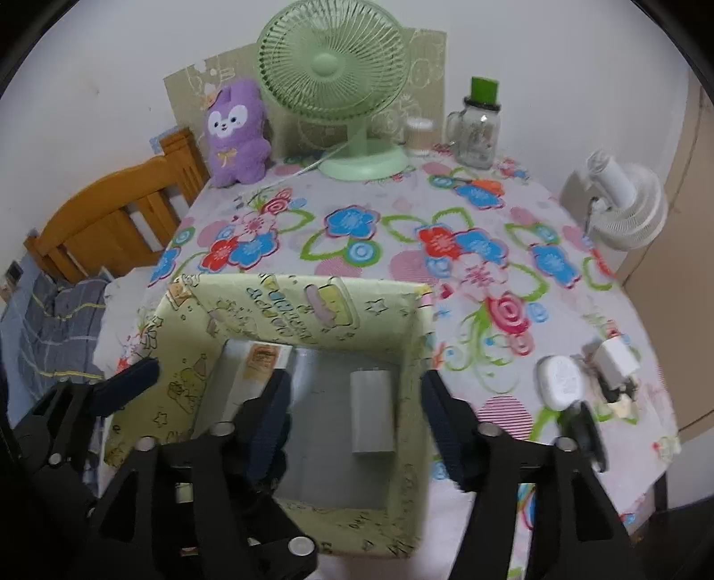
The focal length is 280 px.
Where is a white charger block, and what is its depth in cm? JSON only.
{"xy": [370, 387], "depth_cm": 17.6}
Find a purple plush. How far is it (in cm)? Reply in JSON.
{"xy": [239, 151], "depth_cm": 42.4}
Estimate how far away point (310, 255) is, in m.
0.330
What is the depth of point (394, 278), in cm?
29.7
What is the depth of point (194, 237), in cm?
38.9
